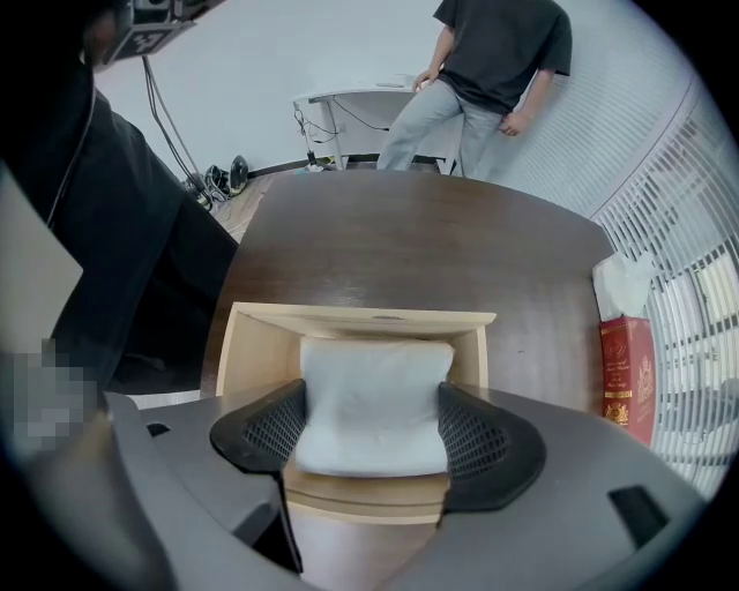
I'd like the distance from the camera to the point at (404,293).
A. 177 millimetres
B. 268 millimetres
A. 177 millimetres
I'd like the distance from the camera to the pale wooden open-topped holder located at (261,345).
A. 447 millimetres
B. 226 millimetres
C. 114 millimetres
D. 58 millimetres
C. 114 millimetres
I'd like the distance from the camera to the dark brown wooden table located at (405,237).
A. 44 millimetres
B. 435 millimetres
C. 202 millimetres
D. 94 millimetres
C. 202 millimetres
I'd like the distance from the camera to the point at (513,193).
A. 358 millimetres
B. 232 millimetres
B. 232 millimetres
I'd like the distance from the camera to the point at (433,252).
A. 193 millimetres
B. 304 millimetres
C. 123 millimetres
A. 193 millimetres
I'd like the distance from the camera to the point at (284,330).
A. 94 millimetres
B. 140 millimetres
B. 140 millimetres
